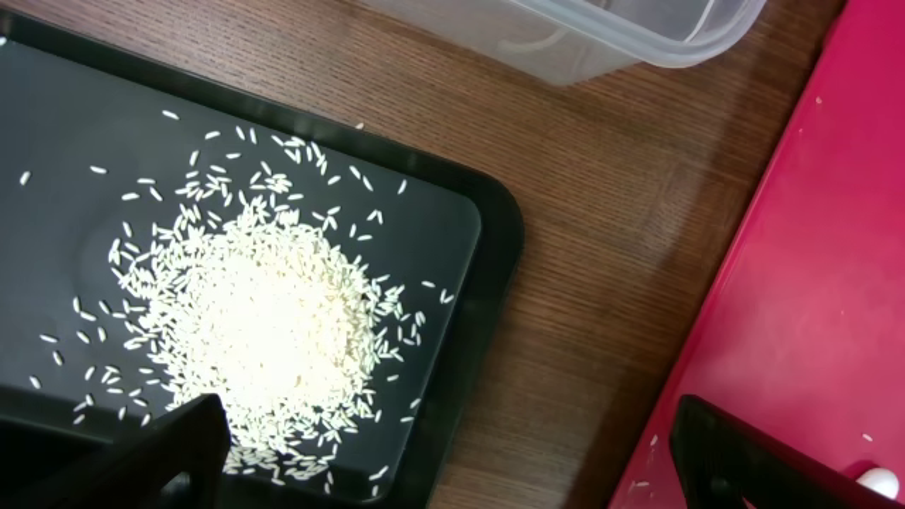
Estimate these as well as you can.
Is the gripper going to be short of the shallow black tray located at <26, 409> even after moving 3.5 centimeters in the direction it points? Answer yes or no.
yes
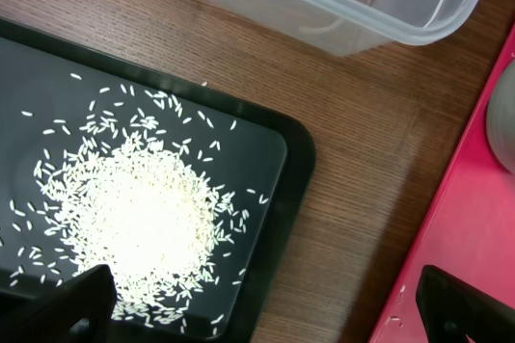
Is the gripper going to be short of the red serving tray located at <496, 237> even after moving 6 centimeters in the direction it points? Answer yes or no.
yes
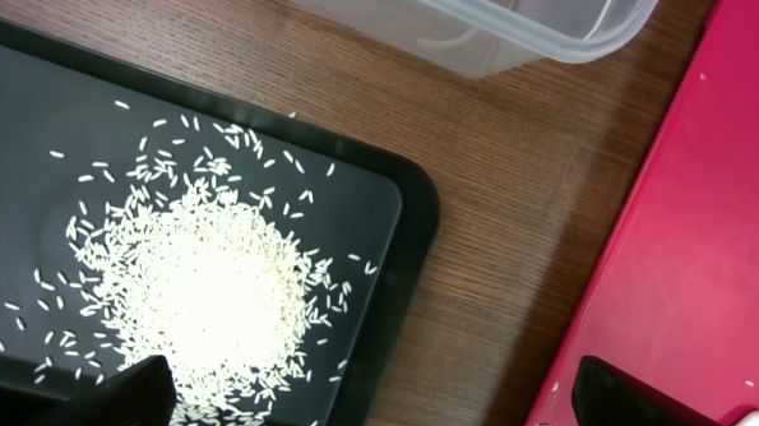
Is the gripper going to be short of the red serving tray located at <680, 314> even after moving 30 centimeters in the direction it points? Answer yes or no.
no
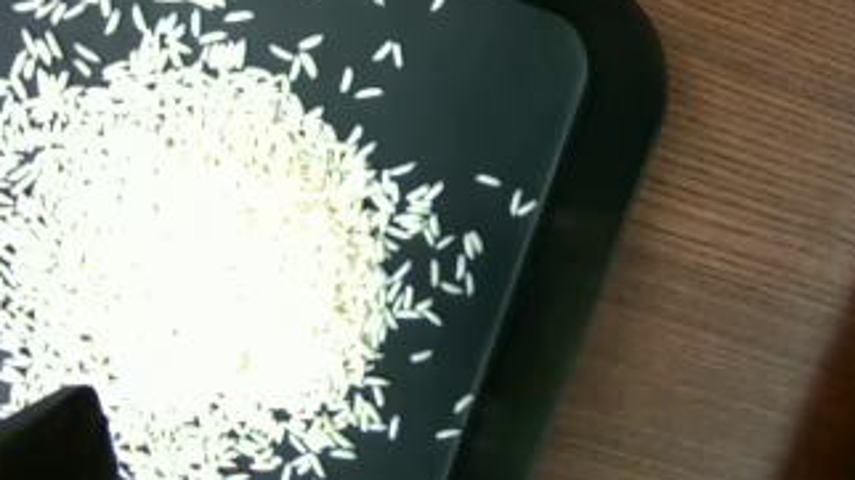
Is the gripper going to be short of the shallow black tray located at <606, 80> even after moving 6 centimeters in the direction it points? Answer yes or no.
yes
